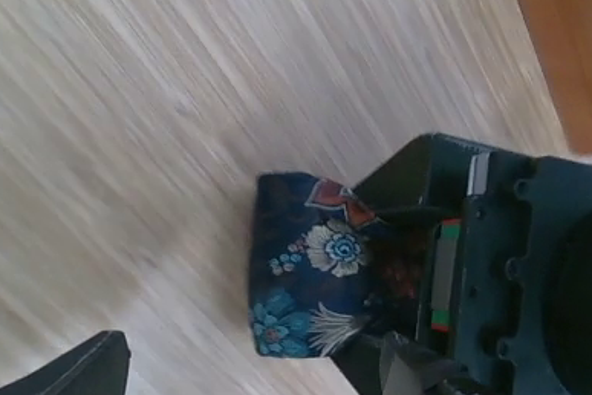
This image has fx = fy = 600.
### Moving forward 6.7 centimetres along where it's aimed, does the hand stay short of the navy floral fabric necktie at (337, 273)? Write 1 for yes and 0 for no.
0

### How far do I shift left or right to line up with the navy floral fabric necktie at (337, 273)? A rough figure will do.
Right by 1 inch

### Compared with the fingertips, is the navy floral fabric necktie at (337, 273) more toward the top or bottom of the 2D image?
Top

